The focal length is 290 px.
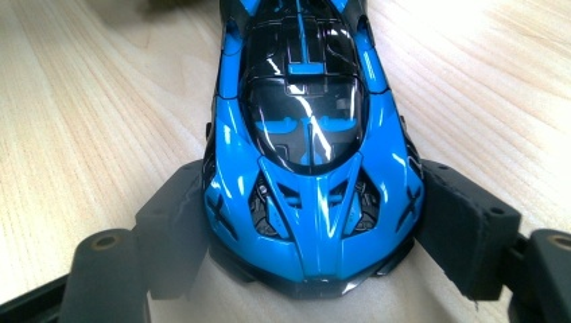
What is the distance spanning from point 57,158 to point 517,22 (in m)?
0.238

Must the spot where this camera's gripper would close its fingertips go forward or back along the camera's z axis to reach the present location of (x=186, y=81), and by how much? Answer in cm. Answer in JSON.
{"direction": "forward", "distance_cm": 2.8}

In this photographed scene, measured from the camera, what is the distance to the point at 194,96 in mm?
135

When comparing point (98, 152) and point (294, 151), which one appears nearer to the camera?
point (294, 151)

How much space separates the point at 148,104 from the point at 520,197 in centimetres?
15.7

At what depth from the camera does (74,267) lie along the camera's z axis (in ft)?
0.170

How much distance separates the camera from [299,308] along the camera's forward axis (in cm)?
9.0

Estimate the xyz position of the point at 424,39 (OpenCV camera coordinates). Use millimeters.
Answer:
(74, -64, 154)

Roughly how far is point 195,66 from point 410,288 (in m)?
0.133

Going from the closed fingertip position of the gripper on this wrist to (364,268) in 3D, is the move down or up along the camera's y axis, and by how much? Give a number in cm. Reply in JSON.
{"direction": "down", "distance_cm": 2.0}

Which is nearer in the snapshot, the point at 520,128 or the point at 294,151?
the point at 294,151

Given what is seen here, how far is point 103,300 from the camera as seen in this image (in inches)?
1.78

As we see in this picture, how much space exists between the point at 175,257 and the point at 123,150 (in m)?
0.074

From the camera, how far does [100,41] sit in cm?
15.7

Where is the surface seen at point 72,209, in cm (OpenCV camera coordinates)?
(-7.9, 1.8, 10.8)

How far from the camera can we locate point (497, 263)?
2.50 inches

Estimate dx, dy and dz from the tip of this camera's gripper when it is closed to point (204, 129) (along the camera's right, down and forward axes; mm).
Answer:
(-44, -20, 13)

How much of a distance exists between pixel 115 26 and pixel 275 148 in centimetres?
14.4

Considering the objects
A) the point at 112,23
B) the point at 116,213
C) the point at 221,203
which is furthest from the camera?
the point at 112,23

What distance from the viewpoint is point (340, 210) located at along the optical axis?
7.4 centimetres

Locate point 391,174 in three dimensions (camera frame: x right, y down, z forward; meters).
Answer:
(0.028, 0.004, 0.078)

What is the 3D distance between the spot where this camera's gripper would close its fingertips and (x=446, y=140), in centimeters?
6.1

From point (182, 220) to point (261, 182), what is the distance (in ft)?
0.071

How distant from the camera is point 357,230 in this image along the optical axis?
0.242 feet

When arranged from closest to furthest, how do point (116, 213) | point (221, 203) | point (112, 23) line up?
point (221, 203)
point (116, 213)
point (112, 23)

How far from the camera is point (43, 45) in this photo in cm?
15.5

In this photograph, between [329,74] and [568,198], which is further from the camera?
[568,198]
